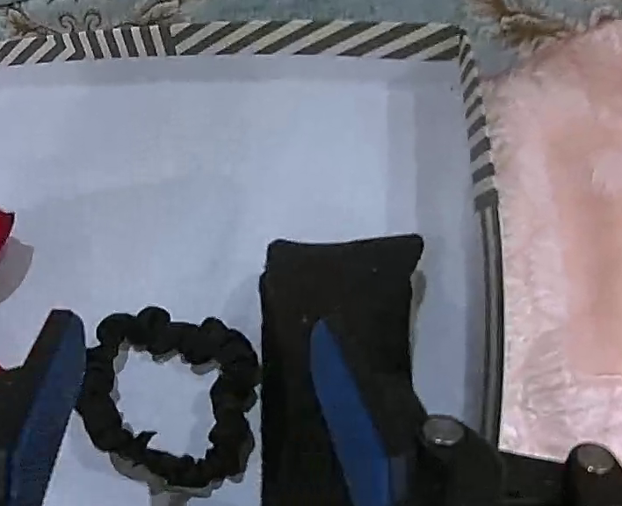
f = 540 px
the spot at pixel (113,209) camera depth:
22.4 cm
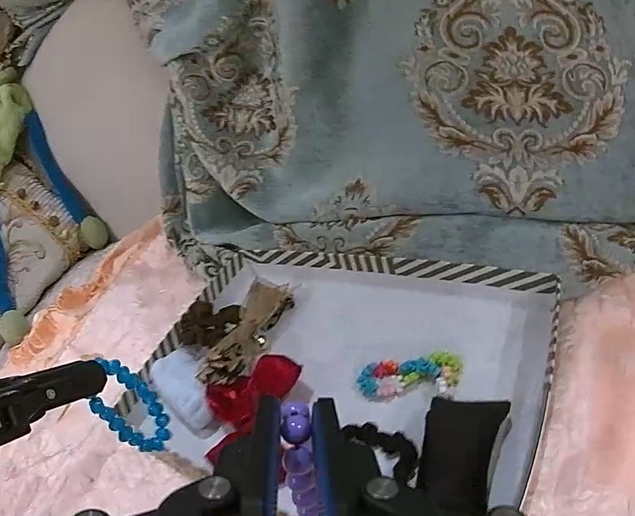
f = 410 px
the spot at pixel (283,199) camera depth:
47.3 cm
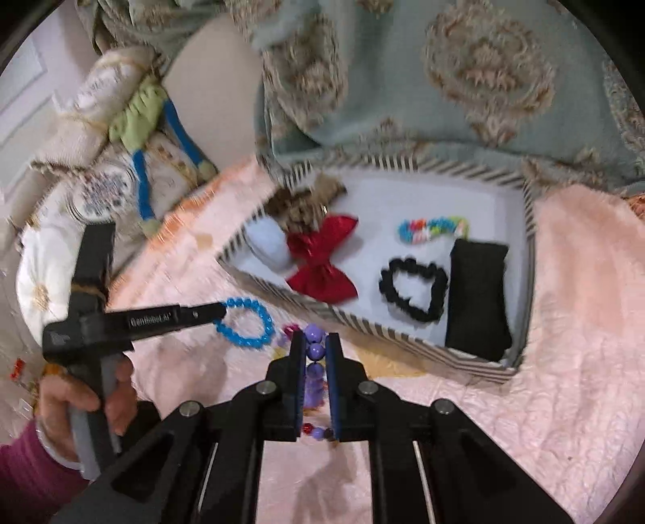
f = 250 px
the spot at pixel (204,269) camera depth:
36.6 cm
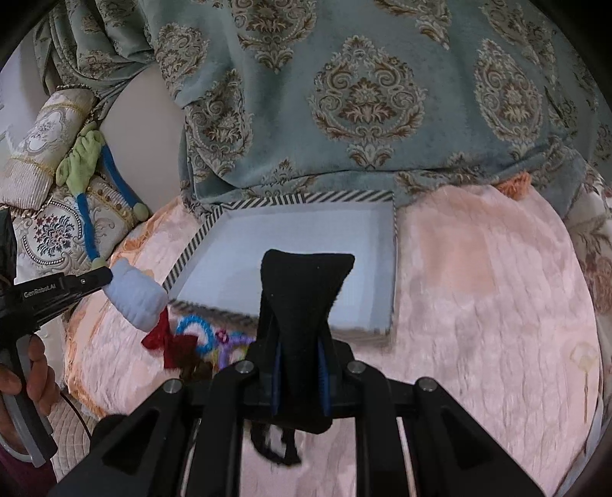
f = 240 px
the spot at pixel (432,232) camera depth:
28.8 cm
